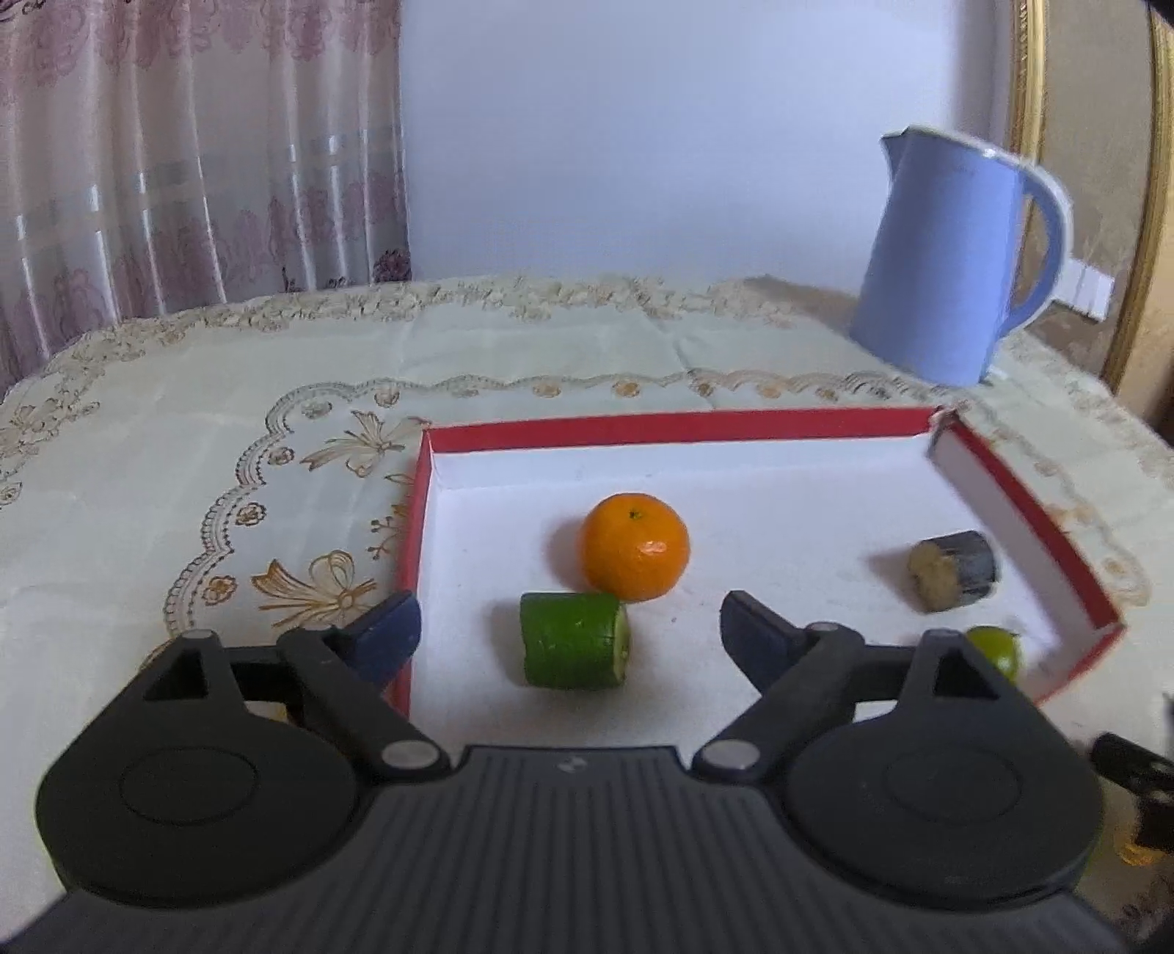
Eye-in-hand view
The real-world width of the orange is close to four centimetres.
The blue kettle at (935, 310) and the orange at (633, 541) sit about forty centimetres from each other.
